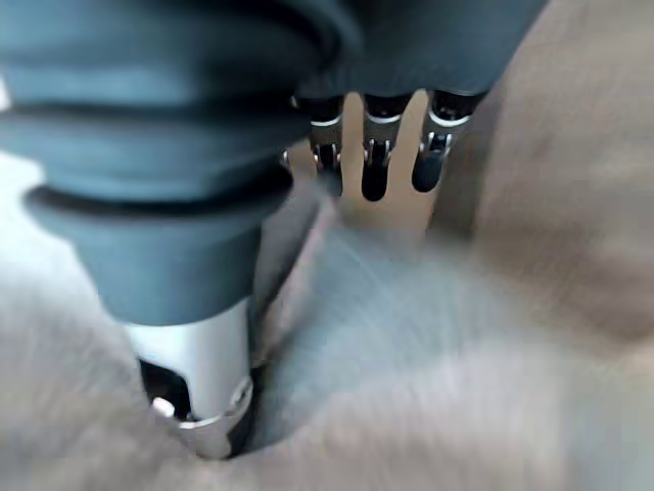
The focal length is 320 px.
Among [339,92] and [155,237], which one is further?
[339,92]

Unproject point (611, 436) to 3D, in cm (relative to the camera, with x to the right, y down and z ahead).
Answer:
(12.0, 7.0, 12.8)

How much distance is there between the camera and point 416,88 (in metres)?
0.086

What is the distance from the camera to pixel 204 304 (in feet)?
0.244

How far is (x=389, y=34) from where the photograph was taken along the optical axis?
65 mm

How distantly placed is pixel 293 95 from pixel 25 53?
4.4cm

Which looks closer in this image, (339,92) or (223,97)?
(223,97)

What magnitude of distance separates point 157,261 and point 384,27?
0.064m

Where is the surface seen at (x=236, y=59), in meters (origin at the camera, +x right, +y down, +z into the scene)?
(-0.012, -0.031, 0.049)

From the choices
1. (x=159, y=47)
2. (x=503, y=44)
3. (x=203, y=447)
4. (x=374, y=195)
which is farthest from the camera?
(x=374, y=195)

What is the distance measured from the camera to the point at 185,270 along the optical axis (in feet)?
0.218

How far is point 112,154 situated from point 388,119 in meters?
0.125

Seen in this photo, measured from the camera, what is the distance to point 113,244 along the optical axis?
61 mm

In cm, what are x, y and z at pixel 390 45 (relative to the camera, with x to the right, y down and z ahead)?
(1.7, -4.6, 6.9)

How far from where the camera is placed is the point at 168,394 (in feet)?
0.296

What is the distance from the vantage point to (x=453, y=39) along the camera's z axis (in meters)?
0.069

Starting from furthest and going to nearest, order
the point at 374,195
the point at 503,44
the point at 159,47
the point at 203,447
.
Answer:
the point at 374,195
the point at 203,447
the point at 503,44
the point at 159,47

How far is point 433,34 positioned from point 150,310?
85 mm

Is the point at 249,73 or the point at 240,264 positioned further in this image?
the point at 240,264

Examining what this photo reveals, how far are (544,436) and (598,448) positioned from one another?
2.6 cm

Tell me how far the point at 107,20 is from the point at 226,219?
0.032 meters

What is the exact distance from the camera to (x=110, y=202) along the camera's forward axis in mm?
59

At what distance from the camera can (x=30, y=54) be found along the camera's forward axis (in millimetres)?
44
